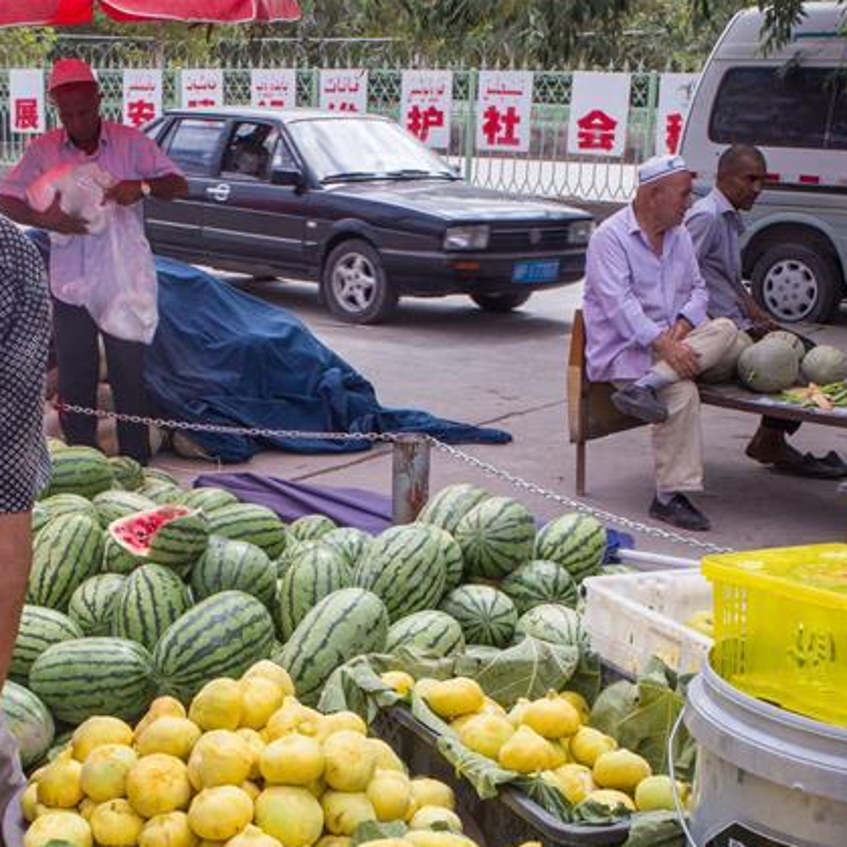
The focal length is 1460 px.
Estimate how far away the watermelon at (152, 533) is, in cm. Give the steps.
Endpoints: (107, 530), (208, 542)
Actual size ≈ 32.9 cm
Size in the image = √((208 − 107)² + (542 − 530)²) = 102 px
Depth = focal length × actual size / size in the image = 1460 × 32.9 / 102 = 470.9 cm
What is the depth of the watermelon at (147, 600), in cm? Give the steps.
Endpoints: (176, 573), (114, 635)
Actual size ≈ 26.8 cm
Size in the image = √((176 − 114)² + (635 − 573)²) = 88 px
Depth = focal length × actual size / size in the image = 1460 × 26.8 / 88 = 444.6 cm
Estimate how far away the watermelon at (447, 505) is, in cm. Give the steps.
Endpoints: (415, 521), (488, 493)
Actual size ≈ 27.7 cm
Size in the image = √((488 − 415)² + (521 − 493)²) = 78 px
Depth = focal length × actual size / size in the image = 1460 × 27.7 / 78 = 518.5 cm
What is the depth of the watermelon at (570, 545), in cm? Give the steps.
Endpoints: (533, 546), (607, 546)
Actual size ≈ 25.7 cm
Size in the image = 607 − 533 = 74 px
Depth = focal length × actual size / size in the image = 1460 × 25.7 / 74 = 507.1 cm
